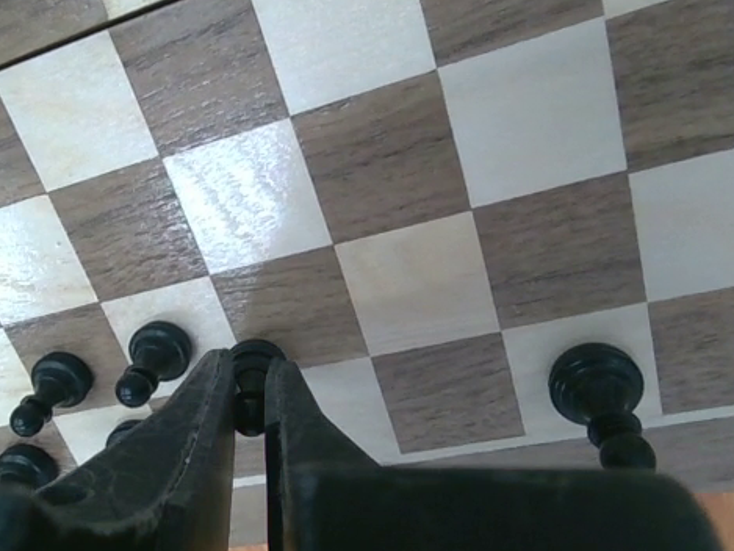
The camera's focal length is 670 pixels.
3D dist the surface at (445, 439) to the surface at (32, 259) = 11 centimetres
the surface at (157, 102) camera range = 14 centimetres
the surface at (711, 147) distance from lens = 14 centimetres
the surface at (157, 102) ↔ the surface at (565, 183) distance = 9 centimetres
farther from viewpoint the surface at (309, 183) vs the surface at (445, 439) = the surface at (445, 439)
